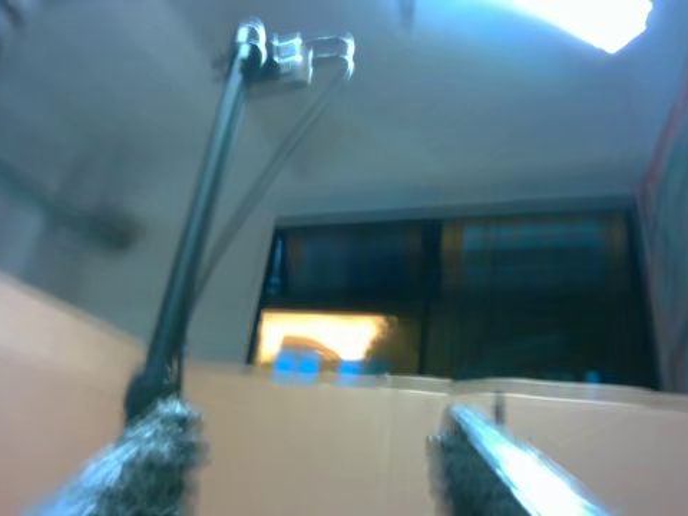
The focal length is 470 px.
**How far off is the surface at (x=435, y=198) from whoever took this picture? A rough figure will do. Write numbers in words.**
three hundred thirty centimetres

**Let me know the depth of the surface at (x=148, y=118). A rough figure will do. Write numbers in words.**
three hundred sixteen centimetres

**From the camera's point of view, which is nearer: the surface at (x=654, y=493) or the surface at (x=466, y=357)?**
the surface at (x=654, y=493)

